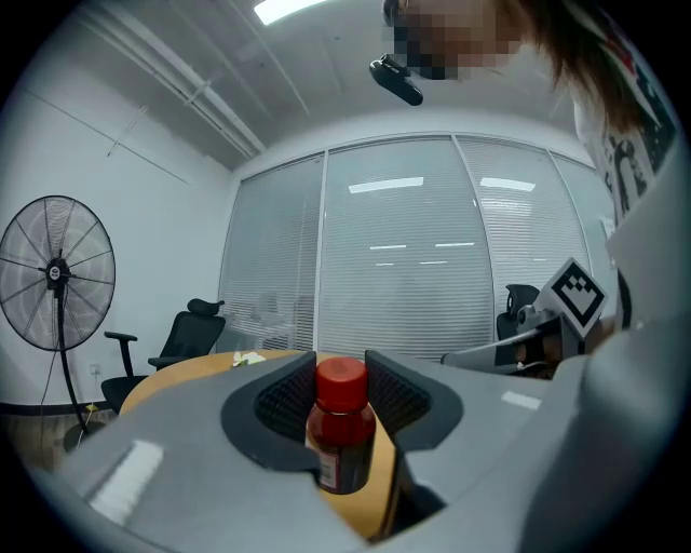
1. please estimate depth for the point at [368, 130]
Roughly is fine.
122cm
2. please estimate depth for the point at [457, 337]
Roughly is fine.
81cm
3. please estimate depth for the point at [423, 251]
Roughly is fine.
95cm
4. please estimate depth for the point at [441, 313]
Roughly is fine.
86cm
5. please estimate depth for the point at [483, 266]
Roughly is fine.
83cm
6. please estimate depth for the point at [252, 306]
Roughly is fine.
123cm
